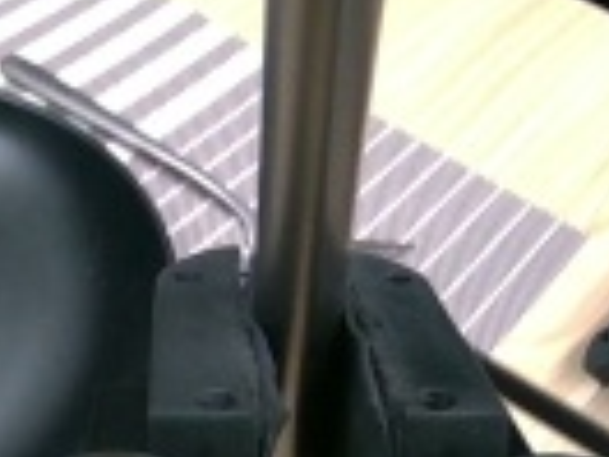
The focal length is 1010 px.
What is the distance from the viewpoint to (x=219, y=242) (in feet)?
1.165

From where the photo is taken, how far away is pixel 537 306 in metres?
0.357

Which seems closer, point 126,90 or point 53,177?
point 53,177

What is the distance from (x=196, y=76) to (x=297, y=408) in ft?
1.103

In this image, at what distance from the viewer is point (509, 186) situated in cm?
39.7

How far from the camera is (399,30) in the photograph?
0.459 m

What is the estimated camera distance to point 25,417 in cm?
28.6

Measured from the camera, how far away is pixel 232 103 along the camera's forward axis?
1.345 ft

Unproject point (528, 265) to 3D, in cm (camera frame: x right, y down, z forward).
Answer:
(7.9, 1.4, 37.0)

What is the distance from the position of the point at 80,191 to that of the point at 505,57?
0.690ft

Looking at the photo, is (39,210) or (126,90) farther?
(126,90)

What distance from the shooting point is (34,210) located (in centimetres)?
33.6

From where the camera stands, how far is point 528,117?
1.403ft

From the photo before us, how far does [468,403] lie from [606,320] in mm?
292

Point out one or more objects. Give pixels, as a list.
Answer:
- fork [140,140]
- long steel utensil handle [329,11]

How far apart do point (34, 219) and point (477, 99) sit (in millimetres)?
196

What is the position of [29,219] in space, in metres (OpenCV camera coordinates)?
(-0.094, -0.003, 0.335)
